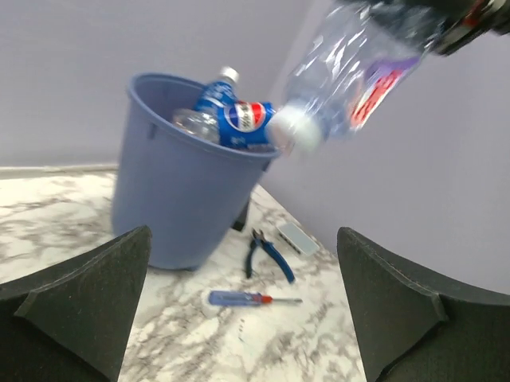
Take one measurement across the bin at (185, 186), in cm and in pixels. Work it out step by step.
Real span: about 20.0 cm
Edges: (123, 139), (236, 215)
Span in pixels = sqrt((236 - 123)^2 + (215 - 139)^2) = 136 px
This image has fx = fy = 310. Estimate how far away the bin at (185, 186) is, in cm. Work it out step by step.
Distance from the camera = focal length * real span / span in pixels = 310 * 20.0 / 136 = 45.6 cm
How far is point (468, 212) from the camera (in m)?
0.649
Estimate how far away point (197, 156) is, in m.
0.386
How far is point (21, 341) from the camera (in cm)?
6.8
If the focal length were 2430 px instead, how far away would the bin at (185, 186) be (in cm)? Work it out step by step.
Distance from the camera = focal length * real span / span in pixels = 2430 * 20.0 / 136 = 357.4 cm
